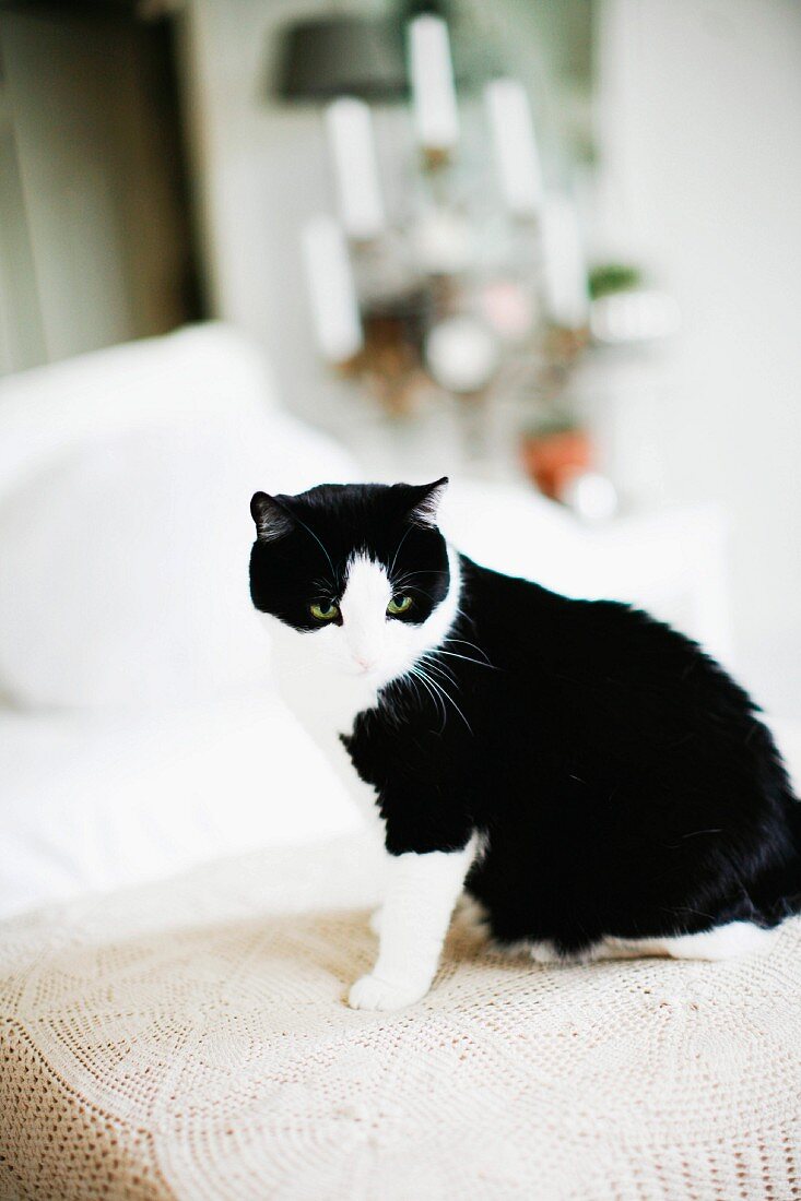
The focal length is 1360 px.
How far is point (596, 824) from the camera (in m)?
0.726
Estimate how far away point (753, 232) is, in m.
1.668
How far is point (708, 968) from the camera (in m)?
0.734
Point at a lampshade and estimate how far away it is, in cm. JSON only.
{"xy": [342, 60], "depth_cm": 165.1}
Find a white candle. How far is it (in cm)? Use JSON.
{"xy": [331, 289], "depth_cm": 175.6}
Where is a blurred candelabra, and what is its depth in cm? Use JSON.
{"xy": [458, 271], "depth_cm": 188.0}
